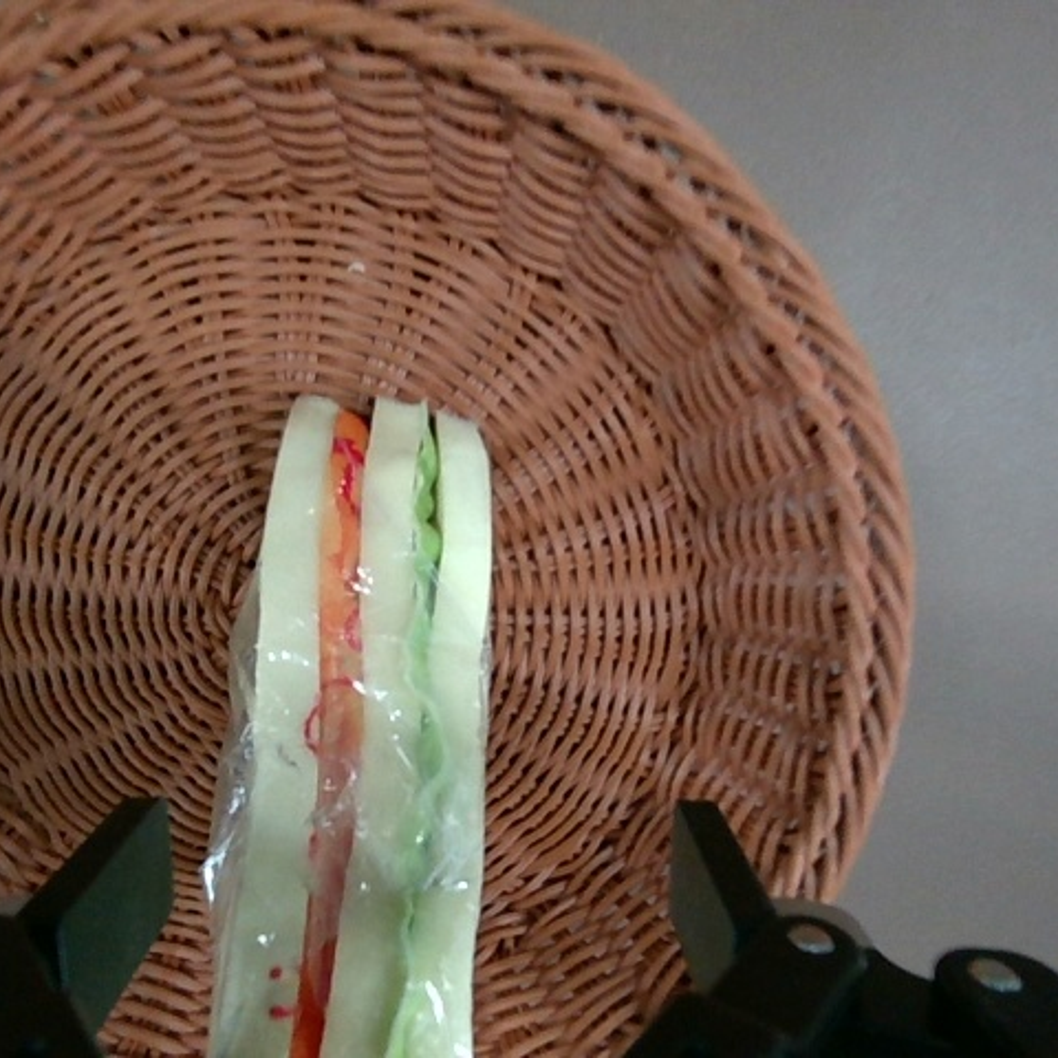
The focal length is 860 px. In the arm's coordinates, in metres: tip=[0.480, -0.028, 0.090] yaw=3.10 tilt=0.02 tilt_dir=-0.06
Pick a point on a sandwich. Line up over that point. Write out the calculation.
Sandwich: pixel (358, 748)
Going straight down, the gripper lands at: (429, 803)
Error right in the picture ~ -0.013 m
Error up in the picture ~ 0.010 m
Picture right, in the arm's axes = (cos(yaw), sin(yaw)) = (cos(3.10), sin(3.10)) = (-0.999, 0.042)
Picture up, in the arm's axes = (-sin(yaw), cos(yaw)) = (-0.042, -0.999)
Move = error right * picture right + error up * picture up = -0.013 * (-0.999, 0.042) + 0.010 * (-0.042, -0.999) = (0.013, -0.011) m
Target = tip + move = (0.480, -0.028) + (0.013, -0.011) = (0.493, -0.039) m
Distance to move = sqrt(0.013**2 + (-0.011)**2) = 0.017 m
Lined up already (within 0.02 m)? 0.017 < 0.02, so yes
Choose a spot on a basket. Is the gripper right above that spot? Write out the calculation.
Basket: pixel (706, 439)
Going straight down, the gripper lands at: (429, 803)
Error right in the picture ~ 0.067 m
Error up in the picture ~ 0.067 m
Picture right, in the arm's axes = (cos(yaw), sin(yaw)) = (cos(3.10), sin(3.10)) = (-0.999, 0.042)
Picture up, in the arm's axes = (-sin(yaw), cos(yaw)) = (-0.042, -0.999)
Move = error right * picture right + error up * picture up = 0.067 * (-0.999, 0.042) + 0.067 * (-0.042, -0.999) = (-0.070, -0.064) m
Target = tip + move = (0.480, -0.028) + (-0.070, -0.064) = (0.410, -0.092) m
Distance to move = sqrt((-0.070)**2 + (-0.064)**2) = 0.095 m
Lined up (within 0.02 m)? 0.095 >= 0.02, so no
